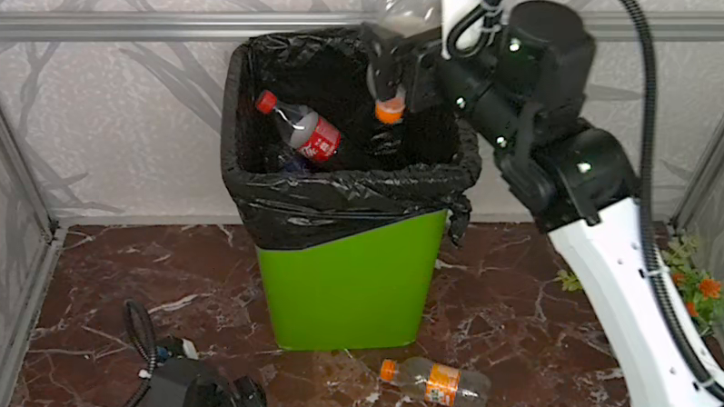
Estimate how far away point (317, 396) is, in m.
1.004
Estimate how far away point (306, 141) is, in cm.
98.8
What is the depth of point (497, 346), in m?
1.073
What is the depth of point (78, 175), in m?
1.205
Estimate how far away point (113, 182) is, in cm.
122.0
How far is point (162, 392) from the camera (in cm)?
64.4
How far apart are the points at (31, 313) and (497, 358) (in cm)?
78.0
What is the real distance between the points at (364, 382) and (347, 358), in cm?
5.2
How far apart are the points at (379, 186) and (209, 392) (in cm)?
29.1
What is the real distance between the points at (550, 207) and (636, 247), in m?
0.072
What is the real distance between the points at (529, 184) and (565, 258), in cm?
7.6
